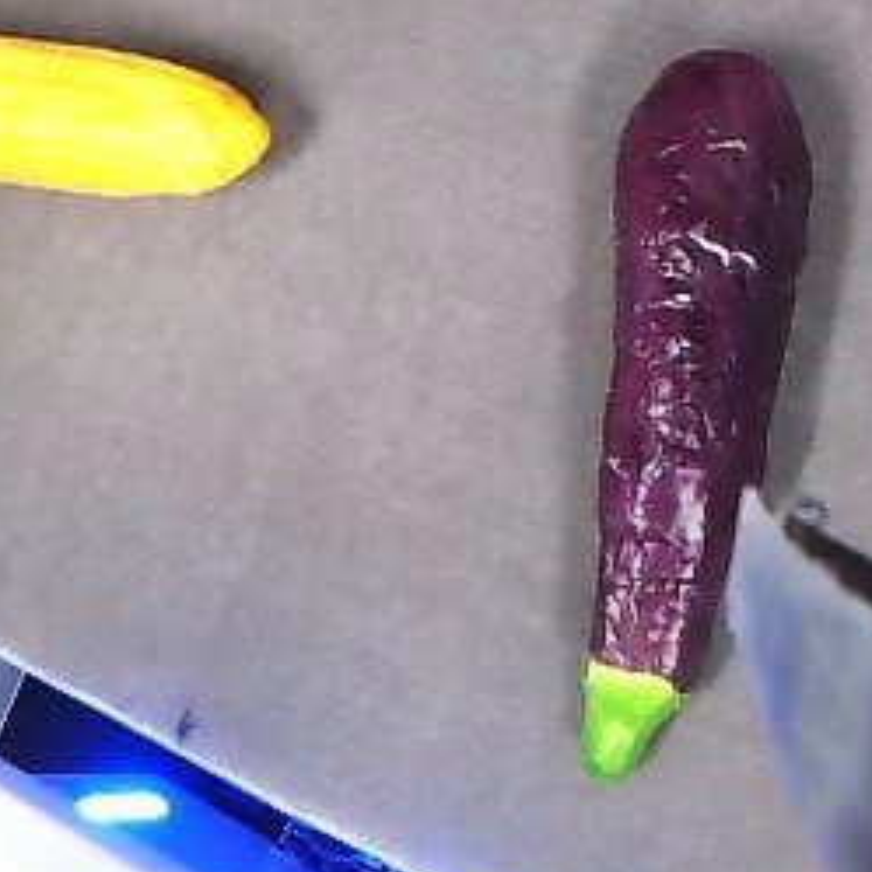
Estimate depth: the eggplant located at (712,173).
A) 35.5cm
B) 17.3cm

A

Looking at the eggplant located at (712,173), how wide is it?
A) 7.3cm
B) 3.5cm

B

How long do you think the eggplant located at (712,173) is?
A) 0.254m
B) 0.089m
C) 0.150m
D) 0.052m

C

